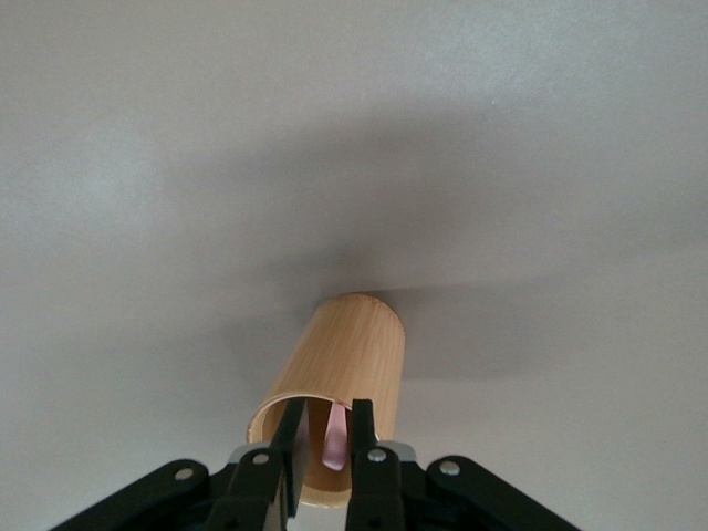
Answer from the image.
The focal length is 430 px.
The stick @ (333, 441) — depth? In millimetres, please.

255 millimetres

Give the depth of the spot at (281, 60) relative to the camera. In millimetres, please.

284 millimetres

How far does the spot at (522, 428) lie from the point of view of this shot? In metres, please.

0.359 metres

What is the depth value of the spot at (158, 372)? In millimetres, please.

404 millimetres

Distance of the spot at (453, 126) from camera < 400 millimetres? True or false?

True

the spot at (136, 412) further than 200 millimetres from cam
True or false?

True

